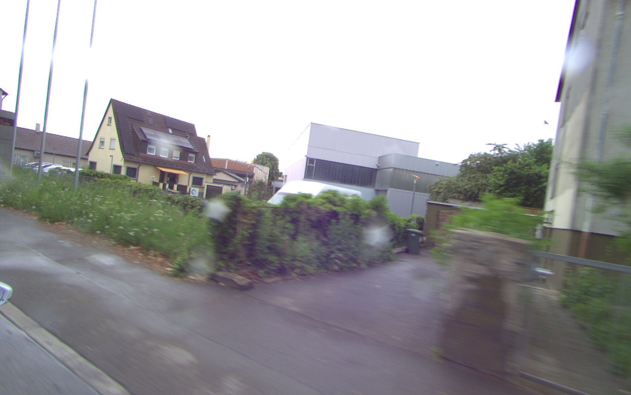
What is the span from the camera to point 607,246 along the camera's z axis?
787 cm

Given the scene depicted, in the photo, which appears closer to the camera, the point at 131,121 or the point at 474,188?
the point at 474,188

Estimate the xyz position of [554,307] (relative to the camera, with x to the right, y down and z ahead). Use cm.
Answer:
(498, 203, 678)

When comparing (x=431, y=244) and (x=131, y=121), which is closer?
(x=431, y=244)

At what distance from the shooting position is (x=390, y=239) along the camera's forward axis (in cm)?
1295

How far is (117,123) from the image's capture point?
39.5m

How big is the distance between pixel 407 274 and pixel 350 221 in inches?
83.8

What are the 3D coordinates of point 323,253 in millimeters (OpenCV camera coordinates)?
(164, 1057, 7482)

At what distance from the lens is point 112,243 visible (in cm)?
669

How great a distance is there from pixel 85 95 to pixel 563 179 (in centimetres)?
1630

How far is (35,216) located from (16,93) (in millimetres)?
8482

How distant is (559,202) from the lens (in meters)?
11.0

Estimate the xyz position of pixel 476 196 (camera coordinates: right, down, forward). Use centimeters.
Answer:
(1222, -72, 2491)

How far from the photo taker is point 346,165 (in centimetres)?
4783

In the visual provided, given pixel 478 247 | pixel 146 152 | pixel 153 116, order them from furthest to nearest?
pixel 153 116, pixel 146 152, pixel 478 247

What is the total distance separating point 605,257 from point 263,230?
7.22 metres

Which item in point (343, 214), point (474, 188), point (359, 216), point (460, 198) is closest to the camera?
point (343, 214)

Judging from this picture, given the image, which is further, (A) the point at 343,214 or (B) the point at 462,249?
(A) the point at 343,214

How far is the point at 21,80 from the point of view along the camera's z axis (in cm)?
1389

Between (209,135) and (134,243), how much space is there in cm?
5034

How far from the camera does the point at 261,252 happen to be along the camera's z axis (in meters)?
5.88

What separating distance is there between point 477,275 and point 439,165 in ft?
146

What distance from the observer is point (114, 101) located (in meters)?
40.4
